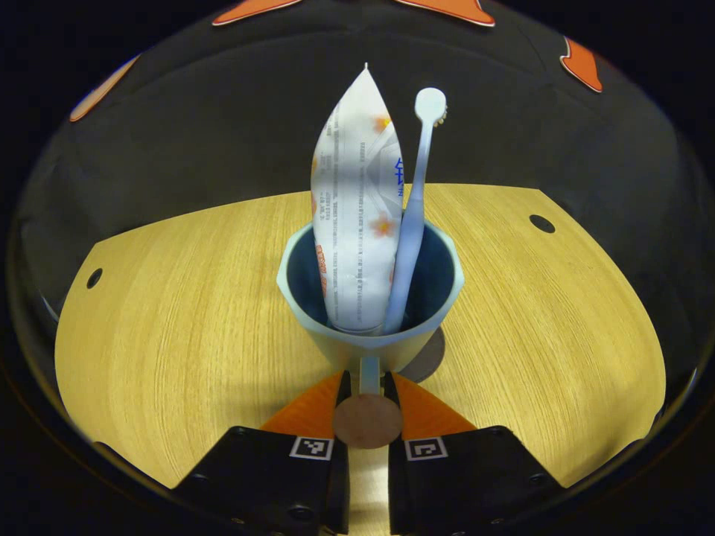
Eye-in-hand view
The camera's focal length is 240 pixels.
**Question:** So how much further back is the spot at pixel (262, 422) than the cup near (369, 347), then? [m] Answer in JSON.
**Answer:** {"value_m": 0.044}

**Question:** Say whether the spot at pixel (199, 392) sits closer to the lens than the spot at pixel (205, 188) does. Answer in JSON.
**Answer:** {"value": true}

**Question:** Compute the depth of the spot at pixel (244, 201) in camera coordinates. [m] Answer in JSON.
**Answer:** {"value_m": 0.348}

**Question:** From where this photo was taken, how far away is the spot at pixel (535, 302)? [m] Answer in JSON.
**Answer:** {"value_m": 0.208}

